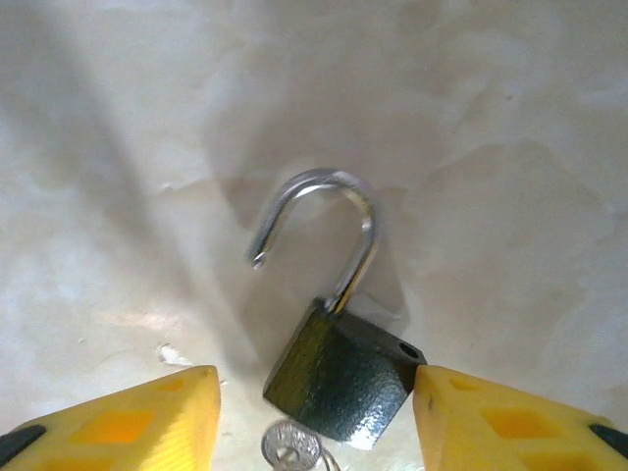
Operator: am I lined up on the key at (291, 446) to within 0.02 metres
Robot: no
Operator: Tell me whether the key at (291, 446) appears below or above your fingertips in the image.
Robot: The key at (291, 446) appears below the fingertips in the image.
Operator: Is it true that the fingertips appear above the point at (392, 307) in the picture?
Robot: No.
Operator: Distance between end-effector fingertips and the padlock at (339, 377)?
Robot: 7 millimetres in a straight line.
